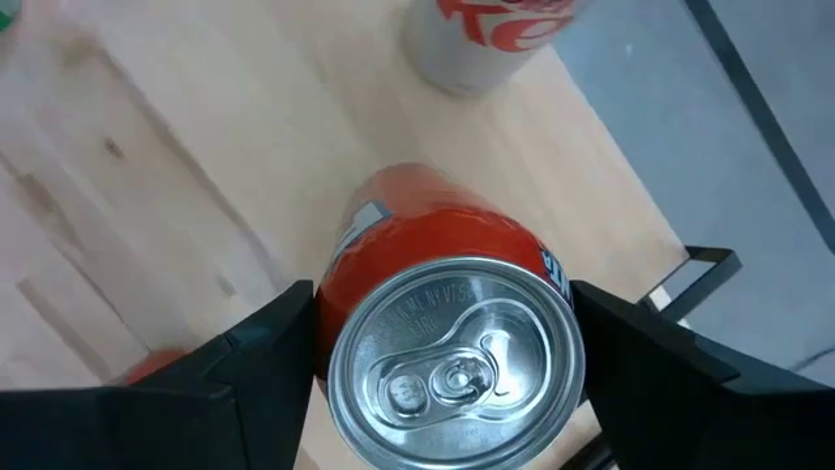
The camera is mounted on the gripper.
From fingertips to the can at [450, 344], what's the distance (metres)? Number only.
0.023
